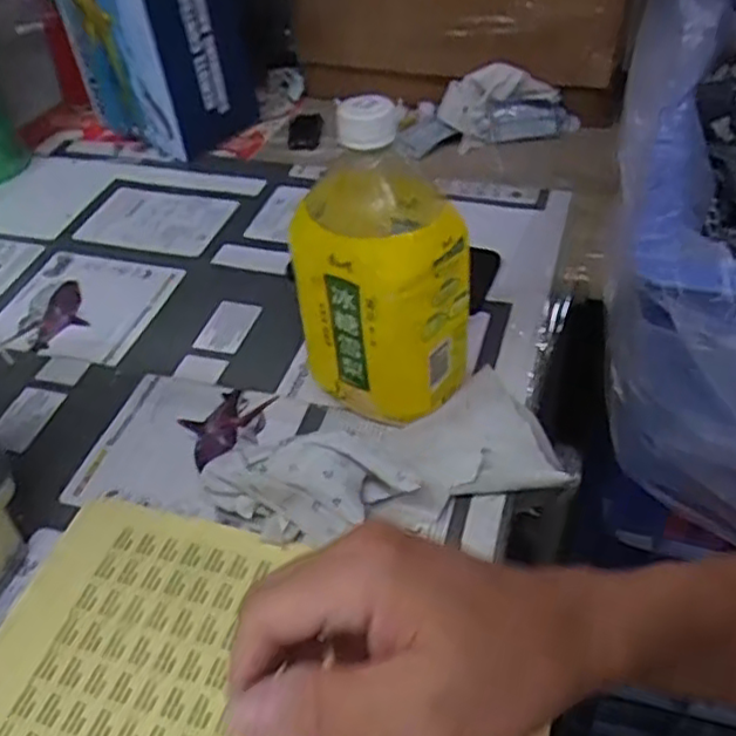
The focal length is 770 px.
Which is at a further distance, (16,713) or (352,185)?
(352,185)

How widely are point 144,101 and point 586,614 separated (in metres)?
0.682

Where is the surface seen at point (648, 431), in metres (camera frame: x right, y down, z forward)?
(0.200, 0.045, 0.547)

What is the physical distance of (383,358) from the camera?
1.517 feet

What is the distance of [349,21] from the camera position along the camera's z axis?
765 mm

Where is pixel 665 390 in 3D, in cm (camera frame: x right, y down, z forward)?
(19.7, 1.5, 51.0)

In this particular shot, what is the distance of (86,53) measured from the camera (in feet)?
2.582

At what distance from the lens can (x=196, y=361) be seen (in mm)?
570

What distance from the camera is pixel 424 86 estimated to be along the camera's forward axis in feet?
2.608

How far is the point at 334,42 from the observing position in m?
0.806

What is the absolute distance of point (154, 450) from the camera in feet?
1.691

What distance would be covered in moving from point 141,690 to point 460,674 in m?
0.213

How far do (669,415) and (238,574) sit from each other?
11.90 inches

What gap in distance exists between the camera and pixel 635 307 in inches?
19.38

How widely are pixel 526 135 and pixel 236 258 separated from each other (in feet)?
1.102

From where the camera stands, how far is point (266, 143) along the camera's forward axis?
31.99 inches

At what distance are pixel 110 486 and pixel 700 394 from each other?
0.381 meters

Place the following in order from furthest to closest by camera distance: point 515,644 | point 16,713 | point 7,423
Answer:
point 7,423, point 16,713, point 515,644

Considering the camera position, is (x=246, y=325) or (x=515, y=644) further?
(x=246, y=325)

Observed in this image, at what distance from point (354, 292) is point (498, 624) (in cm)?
22.8

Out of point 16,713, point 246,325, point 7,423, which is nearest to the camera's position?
point 16,713

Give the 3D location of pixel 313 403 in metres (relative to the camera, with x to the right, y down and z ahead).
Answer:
(-0.038, 0.025, 0.537)

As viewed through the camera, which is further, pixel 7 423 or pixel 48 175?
pixel 48 175
